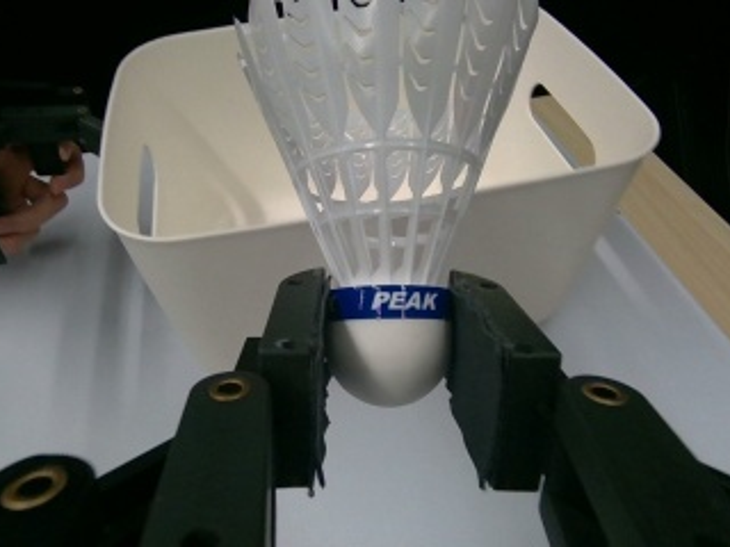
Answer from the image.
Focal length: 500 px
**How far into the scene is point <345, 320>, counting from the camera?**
~3.5 inches

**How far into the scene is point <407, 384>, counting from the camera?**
~3.5 inches

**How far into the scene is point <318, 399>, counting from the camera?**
~3.0 inches

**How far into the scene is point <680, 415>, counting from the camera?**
~11.9 inches

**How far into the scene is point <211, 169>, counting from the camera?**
~14.4 inches

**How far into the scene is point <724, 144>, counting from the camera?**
~48.6 inches

